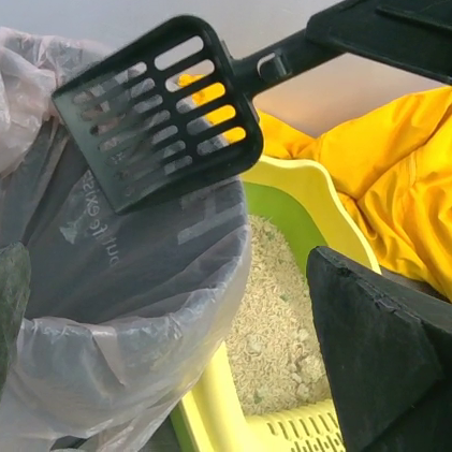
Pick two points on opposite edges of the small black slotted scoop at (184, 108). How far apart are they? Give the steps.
True size ≈ 15.1 cm
Endpoints: (88, 165), (304, 38)
Apparent size = √((304 − 88)² + (165 − 38)²) = 251 px
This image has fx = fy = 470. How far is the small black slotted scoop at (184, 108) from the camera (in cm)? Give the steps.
Depth = focal length × true size ÷ apparent size = 470 × 15.1 ÷ 251 = 28.3 cm
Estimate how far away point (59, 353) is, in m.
0.20
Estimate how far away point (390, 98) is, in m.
0.86
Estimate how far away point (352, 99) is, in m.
0.86
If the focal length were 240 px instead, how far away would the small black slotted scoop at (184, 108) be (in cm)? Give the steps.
Depth = focal length × true size ÷ apparent size = 240 × 15.1 ÷ 251 = 14.4 cm
